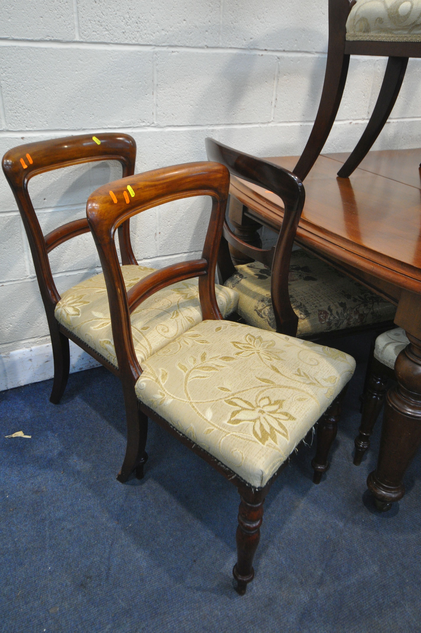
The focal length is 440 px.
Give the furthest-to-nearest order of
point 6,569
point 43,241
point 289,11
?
point 289,11, point 43,241, point 6,569

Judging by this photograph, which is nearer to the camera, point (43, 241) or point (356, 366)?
point (43, 241)

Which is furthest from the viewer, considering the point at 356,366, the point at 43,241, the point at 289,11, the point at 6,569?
the point at 356,366

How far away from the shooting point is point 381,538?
1.12 metres

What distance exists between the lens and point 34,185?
1314 millimetres

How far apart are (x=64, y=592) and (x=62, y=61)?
1.33 metres

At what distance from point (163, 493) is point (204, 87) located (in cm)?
125

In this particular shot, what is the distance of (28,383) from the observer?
1.59 meters

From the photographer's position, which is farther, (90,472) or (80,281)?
(80,281)

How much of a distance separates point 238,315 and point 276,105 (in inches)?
31.2

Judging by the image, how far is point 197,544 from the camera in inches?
42.9

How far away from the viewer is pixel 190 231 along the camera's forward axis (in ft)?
5.34

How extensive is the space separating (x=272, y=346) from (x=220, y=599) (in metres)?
0.58

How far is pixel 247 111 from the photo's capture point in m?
1.53

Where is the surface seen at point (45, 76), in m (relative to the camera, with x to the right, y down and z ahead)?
(-0.45, -0.65, 1.20)

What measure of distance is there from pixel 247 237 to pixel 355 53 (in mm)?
565

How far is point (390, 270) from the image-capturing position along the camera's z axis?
0.89 m

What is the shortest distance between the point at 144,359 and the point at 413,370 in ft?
1.96

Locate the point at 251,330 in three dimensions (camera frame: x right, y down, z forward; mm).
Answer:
(104, 35, 1109)

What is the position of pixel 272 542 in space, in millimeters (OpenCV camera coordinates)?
(154, 564, 1100)

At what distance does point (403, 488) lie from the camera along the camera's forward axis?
44.2 inches

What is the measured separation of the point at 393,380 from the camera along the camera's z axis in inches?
49.1

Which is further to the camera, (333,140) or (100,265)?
(333,140)
